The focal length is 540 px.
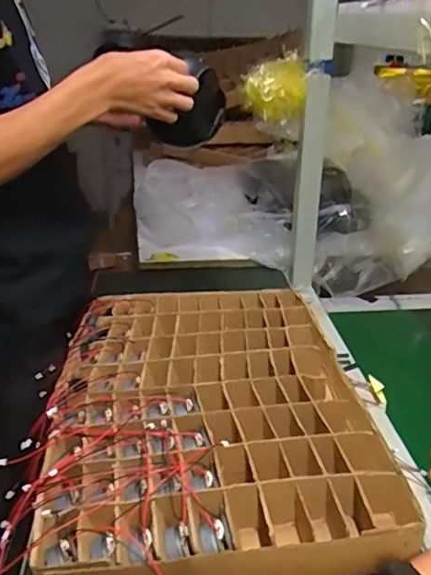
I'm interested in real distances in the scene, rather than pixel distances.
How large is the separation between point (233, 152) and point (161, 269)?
2.135 ft

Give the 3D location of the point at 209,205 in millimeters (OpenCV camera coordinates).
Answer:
(-14, -210, 1427)

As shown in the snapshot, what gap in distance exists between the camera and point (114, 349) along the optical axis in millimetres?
678

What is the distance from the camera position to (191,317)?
2.440ft

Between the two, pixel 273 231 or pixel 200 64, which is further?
pixel 273 231

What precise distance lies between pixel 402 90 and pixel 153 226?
1.17 metres

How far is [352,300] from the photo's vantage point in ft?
3.80

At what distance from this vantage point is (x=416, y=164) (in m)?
1.23

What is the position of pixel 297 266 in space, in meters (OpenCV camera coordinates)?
(0.168, -0.041, 1.101)

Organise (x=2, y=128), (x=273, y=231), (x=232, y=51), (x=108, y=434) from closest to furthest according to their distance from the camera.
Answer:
1. (x=108, y=434)
2. (x=2, y=128)
3. (x=273, y=231)
4. (x=232, y=51)

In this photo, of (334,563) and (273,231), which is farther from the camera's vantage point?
(273,231)

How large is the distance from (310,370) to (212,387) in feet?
0.41

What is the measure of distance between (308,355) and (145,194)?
2.487 ft

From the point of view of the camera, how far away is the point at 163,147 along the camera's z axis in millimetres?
1867

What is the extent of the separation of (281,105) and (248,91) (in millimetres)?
63

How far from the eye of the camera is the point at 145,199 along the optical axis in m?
1.30

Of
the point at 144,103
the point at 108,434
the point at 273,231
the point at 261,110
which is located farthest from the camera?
the point at 273,231

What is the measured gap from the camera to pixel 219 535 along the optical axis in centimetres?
43.2

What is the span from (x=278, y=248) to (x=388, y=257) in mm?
263

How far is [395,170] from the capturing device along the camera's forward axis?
1263 millimetres

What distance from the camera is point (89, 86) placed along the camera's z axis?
64.3 cm

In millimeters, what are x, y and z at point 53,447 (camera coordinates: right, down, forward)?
(-154, 153, 523)

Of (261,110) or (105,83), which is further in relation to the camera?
(261,110)
